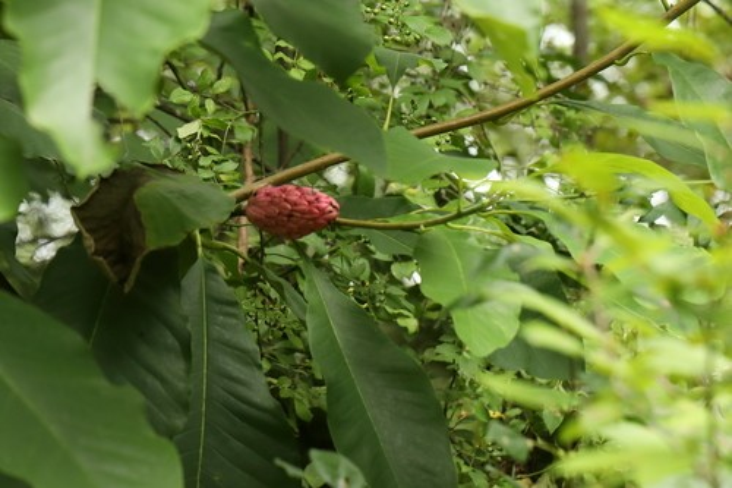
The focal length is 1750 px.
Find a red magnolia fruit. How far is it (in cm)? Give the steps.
Location: (290, 210)
Edge pixels: (246, 210), (337, 211)
Span in the image = sqrt((337 - 246)**2 + (211 - 210)**2) = 91 px
Actual span ~ 8.8 cm
Depth = focal length * actual span / span in the image = 1750 * 8.8 / 91 = 169.2 cm
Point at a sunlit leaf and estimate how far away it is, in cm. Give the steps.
Location: (300, 97)
Edge pixels: (210, 30), (384, 166)
Span in the image = sqrt((384 - 210)**2 + (166 - 30)**2) = 221 px
Actual span ~ 18.7 cm
Depth = focal length * actual span / span in the image = 1750 * 18.7 / 221 = 148.1 cm
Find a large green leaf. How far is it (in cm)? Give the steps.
Location: (128, 326)
Edge pixels: (63, 248), (186, 415)
Span in the image = sqrt((186 - 63)**2 + (415 - 248)**2) = 207 px
Actual span ~ 18.9 cm
Depth = focal length * actual span / span in the image = 1750 * 18.9 / 207 = 159.8 cm
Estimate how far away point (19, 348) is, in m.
1.43
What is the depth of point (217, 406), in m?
1.72
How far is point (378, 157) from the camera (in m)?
1.46
